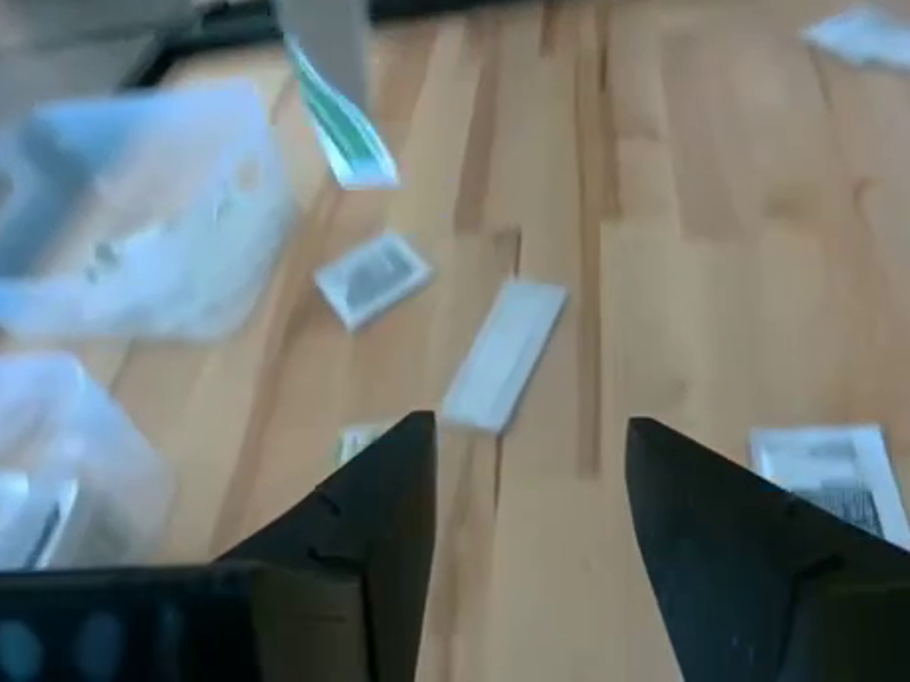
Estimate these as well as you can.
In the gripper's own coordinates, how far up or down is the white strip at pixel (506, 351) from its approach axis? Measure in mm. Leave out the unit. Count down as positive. 63
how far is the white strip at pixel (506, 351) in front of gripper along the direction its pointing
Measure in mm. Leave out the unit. 198
